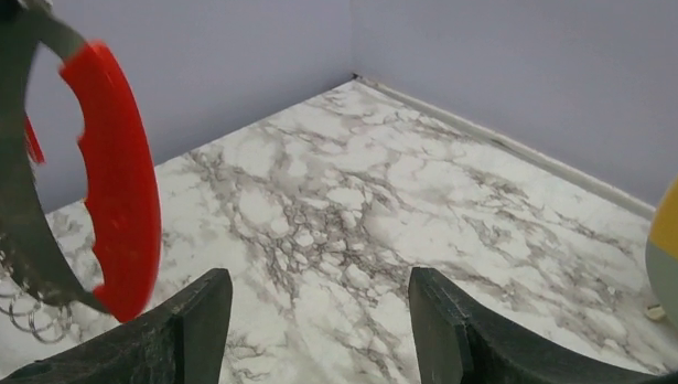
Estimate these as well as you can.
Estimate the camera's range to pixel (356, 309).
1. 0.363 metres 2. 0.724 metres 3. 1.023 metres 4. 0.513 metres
4
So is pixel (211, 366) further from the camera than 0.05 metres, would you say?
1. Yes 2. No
1
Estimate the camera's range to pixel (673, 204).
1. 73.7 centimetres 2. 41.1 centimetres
2
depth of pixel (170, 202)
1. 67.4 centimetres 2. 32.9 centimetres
1
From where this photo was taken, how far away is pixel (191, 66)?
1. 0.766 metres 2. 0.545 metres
1
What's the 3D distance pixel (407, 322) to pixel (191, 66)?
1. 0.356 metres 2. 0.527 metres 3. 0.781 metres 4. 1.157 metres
2
